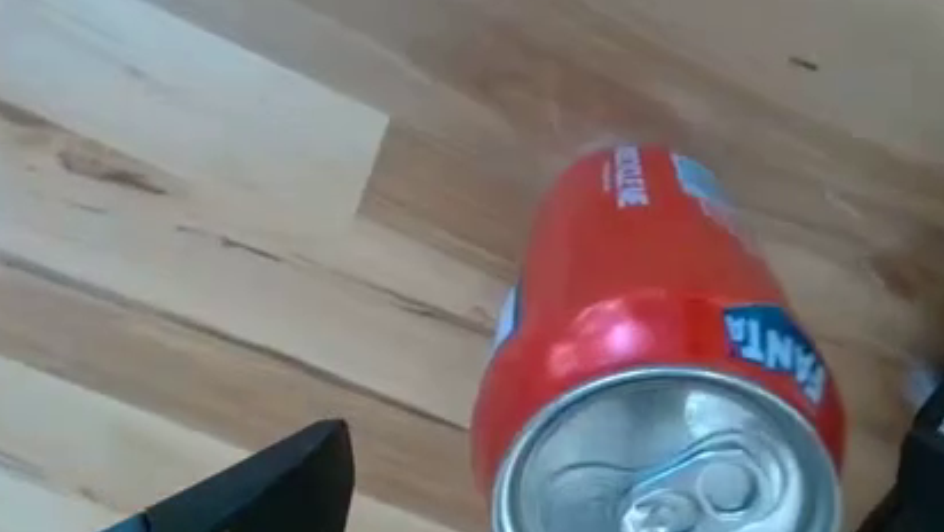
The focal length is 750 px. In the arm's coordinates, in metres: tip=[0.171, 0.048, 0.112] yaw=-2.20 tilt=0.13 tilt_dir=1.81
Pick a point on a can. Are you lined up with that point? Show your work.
Can: pixel (656, 450)
Going straight down, the gripper lands at: (644, 421)
Offset right in the image ≈ 0.001 m
Offset up in the image ≈ -0.005 m
Image right, in the arm's axes = (cos(yaw), sin(yaw)) = (cos(-2.20), sin(-2.20)) = (-0.589, -0.808)
Image up, in the arm's axes = (-sin(yaw), cos(yaw)) = (0.808, -0.589)
Move = offset right × image right + offset up × image up = 0.001 × (-0.589, -0.808) + (-0.005) × (0.808, -0.589) = (-0.005, 0.002) m
Target = tip + move = (0.171, 0.048) + (-0.005, 0.002) = (0.166, 0.050) m
Distance to move = √((-0.005)² + 0.002²) = 0.005 m
Lined up (within 0.02 m)? 0.005 < 0.02, so yes
